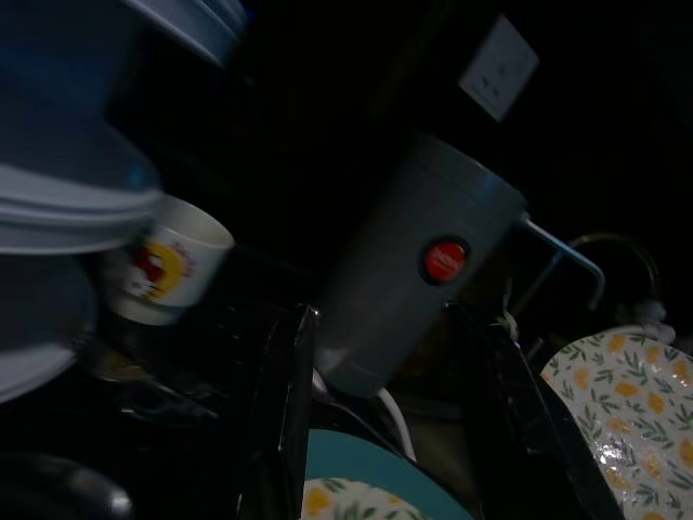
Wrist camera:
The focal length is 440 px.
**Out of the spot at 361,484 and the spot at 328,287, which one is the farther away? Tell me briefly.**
The spot at 328,287 is further away.

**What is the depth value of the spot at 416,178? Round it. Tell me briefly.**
The depth is 38 centimetres.

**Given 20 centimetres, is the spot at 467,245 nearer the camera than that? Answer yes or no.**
no

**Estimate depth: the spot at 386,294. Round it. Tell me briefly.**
Looks like 38 centimetres.

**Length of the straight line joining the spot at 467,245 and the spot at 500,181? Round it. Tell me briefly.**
Roughly 6 centimetres in a straight line.

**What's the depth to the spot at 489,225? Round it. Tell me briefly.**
Around 38 centimetres.

